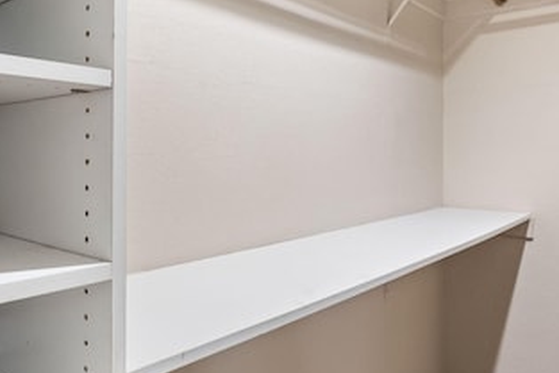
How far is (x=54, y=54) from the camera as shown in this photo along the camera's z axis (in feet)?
2.29

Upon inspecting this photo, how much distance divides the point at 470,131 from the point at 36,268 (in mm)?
2101

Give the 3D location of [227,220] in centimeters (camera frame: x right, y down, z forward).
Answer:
(-13, 8, 129)

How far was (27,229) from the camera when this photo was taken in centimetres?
77

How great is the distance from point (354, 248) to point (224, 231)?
1.25 ft

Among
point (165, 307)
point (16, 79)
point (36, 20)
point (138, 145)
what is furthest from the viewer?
point (138, 145)

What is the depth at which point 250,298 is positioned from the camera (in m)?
0.95

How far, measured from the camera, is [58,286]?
1.93 feet

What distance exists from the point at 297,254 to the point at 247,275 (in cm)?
25

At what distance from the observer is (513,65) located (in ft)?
7.08

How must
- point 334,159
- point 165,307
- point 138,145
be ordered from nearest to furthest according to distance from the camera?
point 165,307
point 138,145
point 334,159

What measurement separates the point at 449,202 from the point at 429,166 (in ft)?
0.80

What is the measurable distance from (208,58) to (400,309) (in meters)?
1.38

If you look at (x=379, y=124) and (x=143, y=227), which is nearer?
(x=143, y=227)

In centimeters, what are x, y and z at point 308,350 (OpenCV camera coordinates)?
(9, 51, 159)

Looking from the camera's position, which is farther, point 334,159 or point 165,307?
point 334,159

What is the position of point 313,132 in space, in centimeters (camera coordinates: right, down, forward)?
(11, -17, 155)

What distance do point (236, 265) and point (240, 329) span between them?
0.41 meters

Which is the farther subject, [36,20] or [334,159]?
[334,159]

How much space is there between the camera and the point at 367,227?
1765mm

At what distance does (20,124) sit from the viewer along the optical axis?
774 mm

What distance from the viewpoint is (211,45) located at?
1.21m

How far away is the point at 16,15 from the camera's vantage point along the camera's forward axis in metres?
0.77
